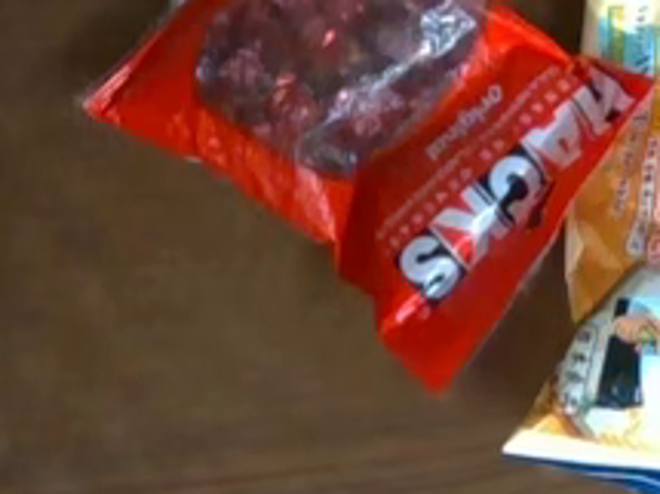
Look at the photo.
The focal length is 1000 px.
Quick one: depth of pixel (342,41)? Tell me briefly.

The camera is separated from pixel (342,41) by 31.6 cm.

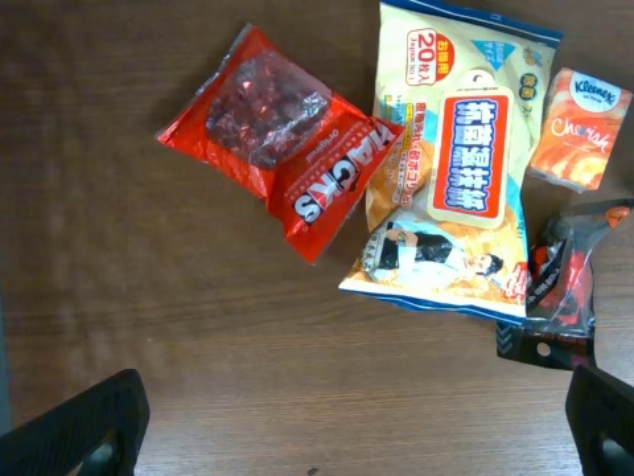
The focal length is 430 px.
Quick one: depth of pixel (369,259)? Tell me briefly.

The camera is separated from pixel (369,259) by 27.8 cm.

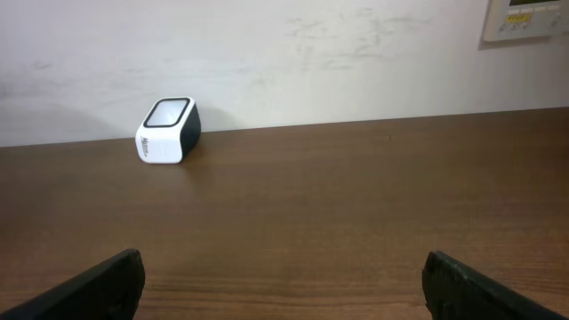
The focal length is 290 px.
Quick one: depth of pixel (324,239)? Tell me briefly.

The camera is separated from pixel (324,239) by 33.3 cm.

